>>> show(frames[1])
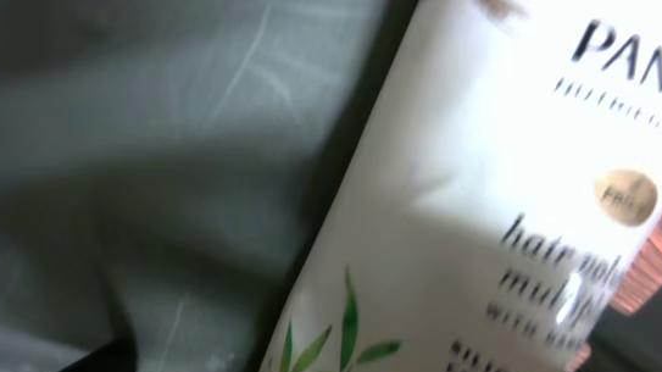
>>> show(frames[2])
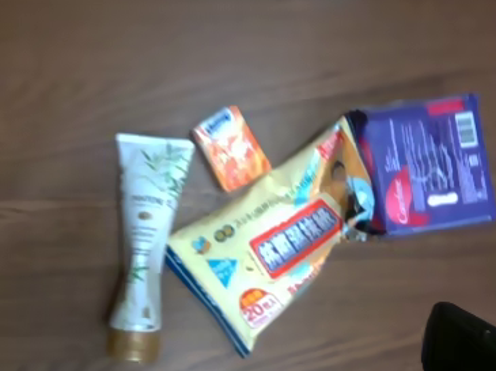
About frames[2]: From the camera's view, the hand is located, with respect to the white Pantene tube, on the right.
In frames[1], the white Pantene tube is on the right.
